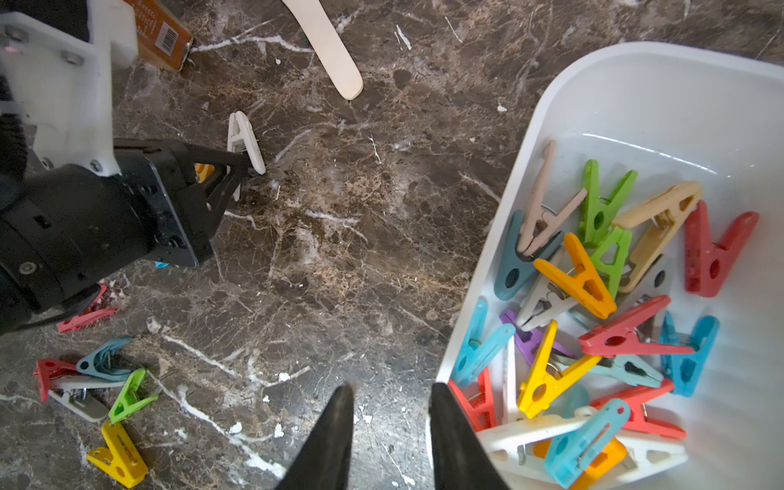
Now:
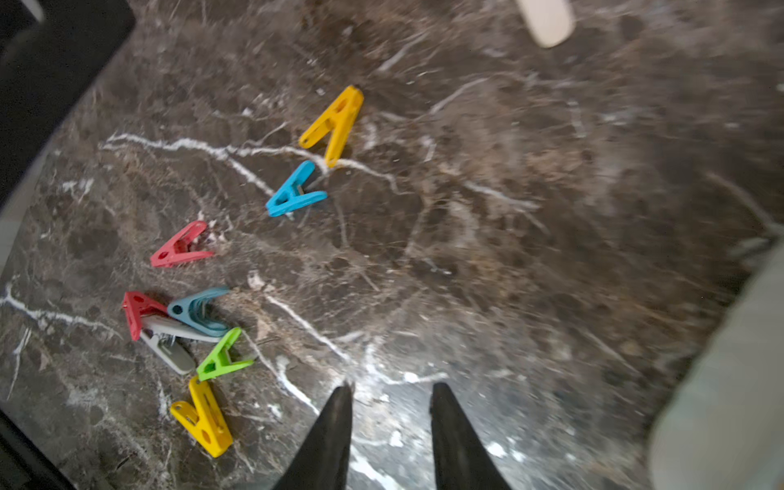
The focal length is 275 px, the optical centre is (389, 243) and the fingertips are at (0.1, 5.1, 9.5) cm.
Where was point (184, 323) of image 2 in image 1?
[92, 376]
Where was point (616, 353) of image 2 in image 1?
[422, 320]
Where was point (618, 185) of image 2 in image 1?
[408, 195]
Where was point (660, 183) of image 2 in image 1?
[434, 188]
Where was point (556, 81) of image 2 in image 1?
[359, 124]
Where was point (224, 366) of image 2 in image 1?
[131, 404]
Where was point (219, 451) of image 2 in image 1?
[133, 481]
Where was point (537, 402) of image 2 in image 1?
[375, 372]
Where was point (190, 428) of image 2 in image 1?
[106, 469]
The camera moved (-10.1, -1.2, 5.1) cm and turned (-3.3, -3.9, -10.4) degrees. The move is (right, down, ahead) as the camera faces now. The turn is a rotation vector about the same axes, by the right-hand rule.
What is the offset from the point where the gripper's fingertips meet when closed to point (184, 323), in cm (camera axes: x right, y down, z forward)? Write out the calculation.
Same point in image 1: (92, 376)
Lens distortion: small
Corrected for the turn = (92, 376) rotated by (3.3, 3.9, 10.4) degrees = (119, 300)
Parallax in x = 119 − 184 = -65 px
Pixels from centre = 119 − 389 = -270 px
Depth = (focal length × move right − pixels from centre × move ahead) / parallax = (275 × (-10.1) − (-270) × 5.1) / (-65) = (-2777.5 − (-1377)) / (-65) = -1400.5 / (-65) = 21.5 cm
Right of the camera ≈ -16.1 cm
Down from the camera ≈ 5.8 cm
From the fingertips = (right, down, depth) − fingertips = (-16.1, 5.8, 21.5) − (0.1, 5.1, 9.5) = (-16.2, 0.7, 12.0) cm
Between the fingers? no
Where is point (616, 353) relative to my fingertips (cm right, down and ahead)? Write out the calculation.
Same point in image 1: (422, 320)
Lens distortion: small
Corrected for the turn = (422, 320) rotated by (3.3, 3.9, 10.4) degrees = (427, 310)
Parallax in x = 427 − 616 = -189 px
Pixels from centre = 427 − 389 = 38 px
Depth = (focal length × move right − pixels from centre × move ahead) / parallax = (275 × (-10.1) − 38 × 5.1) / (-189) = (-2777.5 − 193.8) / (-189) = -2971.3 / (-189) = 15.7 cm
Right of the camera ≈ 13.0 cm
Down from the camera ≈ 5.9 cm
From the fingertips = (right, down, depth) − fingertips = (13.0, 5.9, 15.7) − (0.1, 5.1, 9.5) = (12.9, 0.8, 6.2) cm
Between the fingers? no
